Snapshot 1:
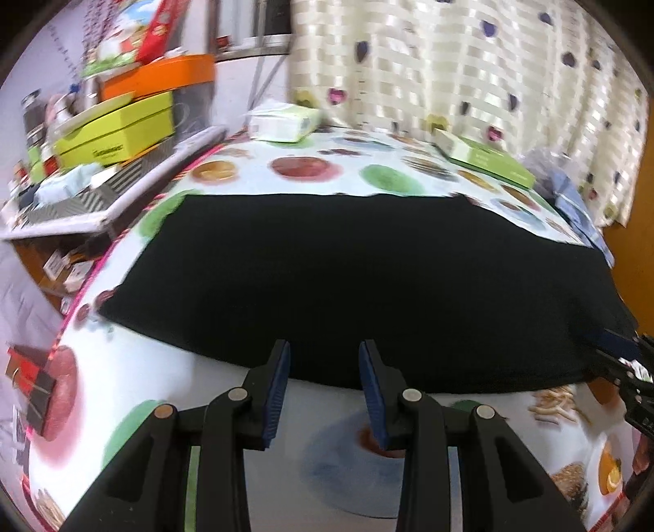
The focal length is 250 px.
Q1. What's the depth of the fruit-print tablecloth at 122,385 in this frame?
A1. 105 millimetres

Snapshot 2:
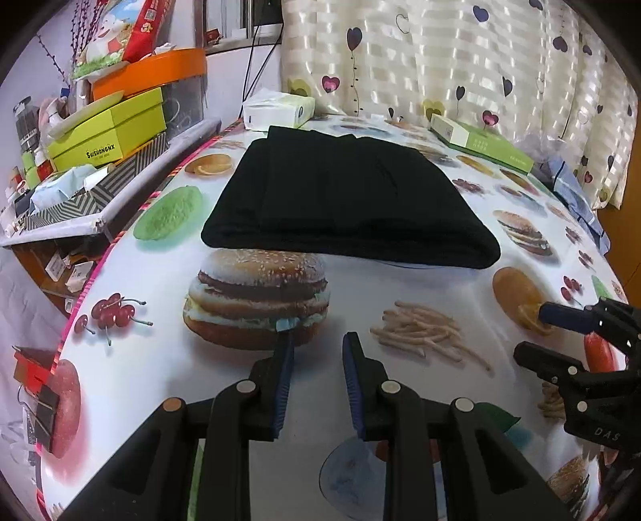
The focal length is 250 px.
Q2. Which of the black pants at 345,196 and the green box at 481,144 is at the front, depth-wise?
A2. the black pants

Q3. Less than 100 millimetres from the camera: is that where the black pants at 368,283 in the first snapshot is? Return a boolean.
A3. false

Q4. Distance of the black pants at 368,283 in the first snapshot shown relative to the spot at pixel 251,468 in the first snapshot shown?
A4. 134 millimetres

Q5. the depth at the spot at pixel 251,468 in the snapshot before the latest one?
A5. 90 millimetres

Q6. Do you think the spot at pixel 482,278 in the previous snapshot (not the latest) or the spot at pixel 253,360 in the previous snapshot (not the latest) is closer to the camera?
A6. the spot at pixel 253,360 in the previous snapshot (not the latest)

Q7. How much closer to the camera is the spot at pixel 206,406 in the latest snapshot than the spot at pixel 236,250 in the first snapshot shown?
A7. 111 millimetres

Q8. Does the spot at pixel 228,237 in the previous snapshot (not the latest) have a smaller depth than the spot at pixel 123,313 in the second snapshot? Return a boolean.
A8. false

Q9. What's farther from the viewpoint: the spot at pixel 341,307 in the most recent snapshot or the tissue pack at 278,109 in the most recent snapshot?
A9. the tissue pack at 278,109 in the most recent snapshot

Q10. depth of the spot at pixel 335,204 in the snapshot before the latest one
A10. 235 millimetres

